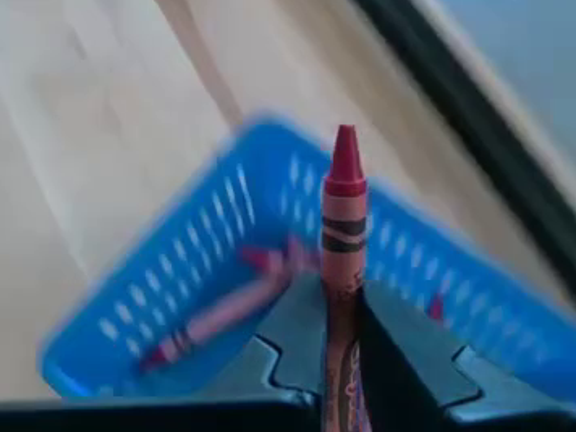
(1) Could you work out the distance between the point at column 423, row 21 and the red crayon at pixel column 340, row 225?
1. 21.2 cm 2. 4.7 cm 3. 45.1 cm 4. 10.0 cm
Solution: 1. 21.2 cm
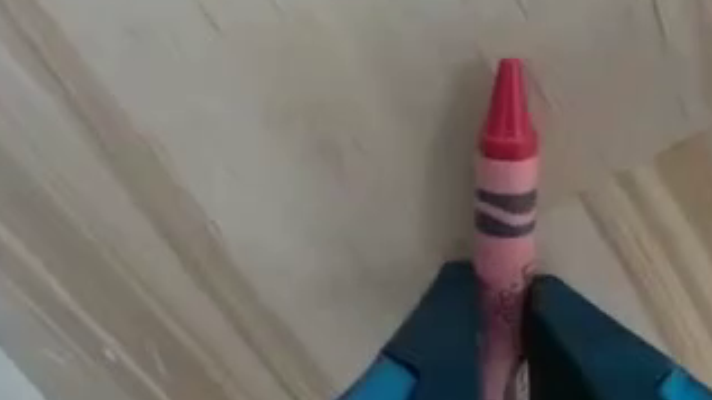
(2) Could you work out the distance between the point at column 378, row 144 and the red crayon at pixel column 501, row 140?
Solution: 1.7 cm
